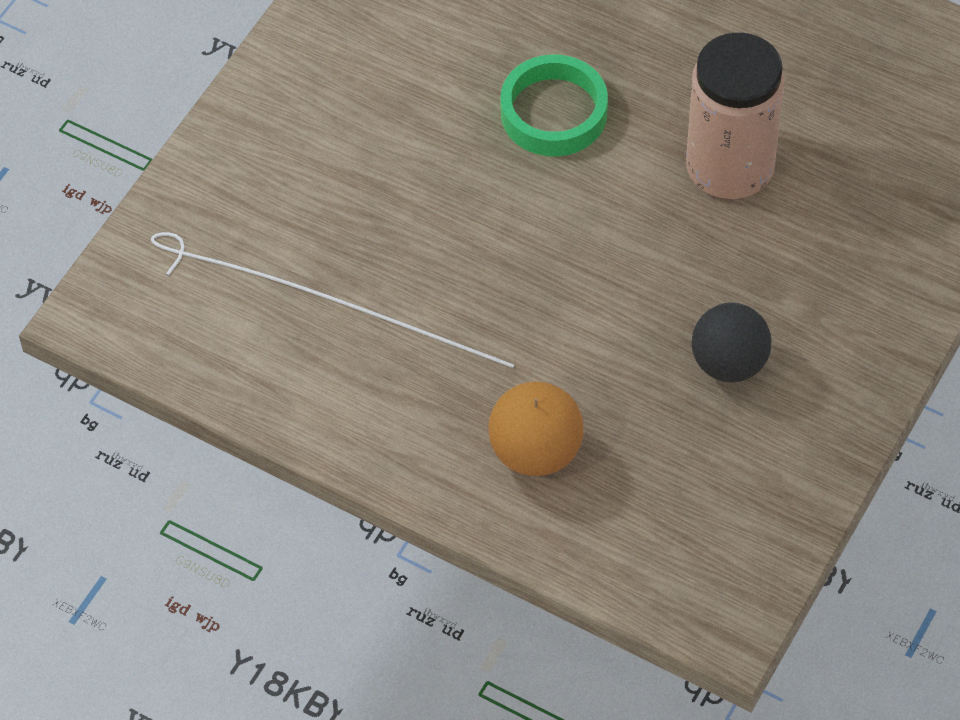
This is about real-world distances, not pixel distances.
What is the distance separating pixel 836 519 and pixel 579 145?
42.5 centimetres

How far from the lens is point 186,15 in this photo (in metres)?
3.611

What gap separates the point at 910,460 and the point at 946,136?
69.5 centimetres

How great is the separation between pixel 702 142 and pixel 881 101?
0.205m

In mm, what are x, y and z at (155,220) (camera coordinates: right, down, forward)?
(-283, -122, 2615)

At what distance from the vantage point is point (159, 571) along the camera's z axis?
10.538 ft

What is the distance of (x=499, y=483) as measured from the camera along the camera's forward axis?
2.471 m

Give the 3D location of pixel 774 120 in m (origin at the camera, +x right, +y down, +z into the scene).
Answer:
(0.250, -0.203, 2.539)

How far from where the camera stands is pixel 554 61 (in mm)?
2670

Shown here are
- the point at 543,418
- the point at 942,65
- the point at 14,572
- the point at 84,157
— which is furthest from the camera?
the point at 84,157

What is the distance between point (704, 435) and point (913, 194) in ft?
1.015

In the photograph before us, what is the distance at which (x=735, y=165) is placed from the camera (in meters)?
2.568

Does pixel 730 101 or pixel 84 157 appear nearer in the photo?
pixel 730 101

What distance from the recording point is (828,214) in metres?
2.608

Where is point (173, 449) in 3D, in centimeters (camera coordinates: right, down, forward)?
(-33.7, 9.8, 329.2)

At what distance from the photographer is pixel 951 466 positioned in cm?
326.6

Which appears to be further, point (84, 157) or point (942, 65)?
point (84, 157)

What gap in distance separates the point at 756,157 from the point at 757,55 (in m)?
0.096

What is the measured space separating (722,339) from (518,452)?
197 mm

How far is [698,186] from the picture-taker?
2618 mm

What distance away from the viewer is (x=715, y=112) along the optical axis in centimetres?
251.4

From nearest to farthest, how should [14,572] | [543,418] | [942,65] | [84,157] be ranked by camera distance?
[543,418], [942,65], [14,572], [84,157]

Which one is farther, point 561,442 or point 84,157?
point 84,157
